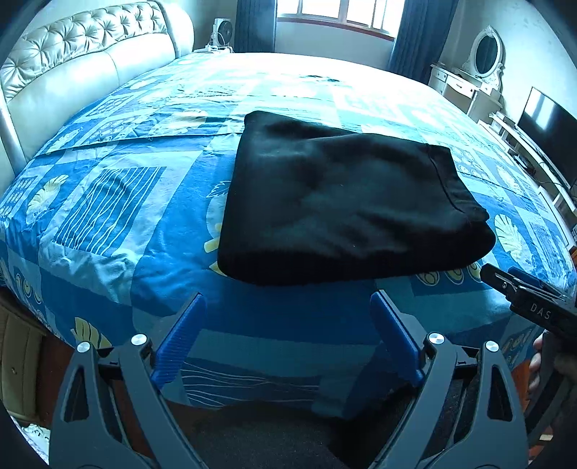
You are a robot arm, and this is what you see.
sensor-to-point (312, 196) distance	7 in.
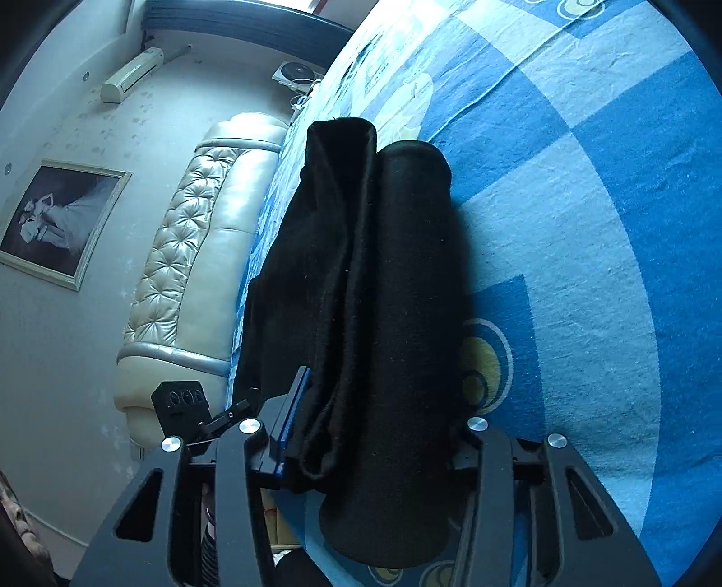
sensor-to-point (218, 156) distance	51 in.
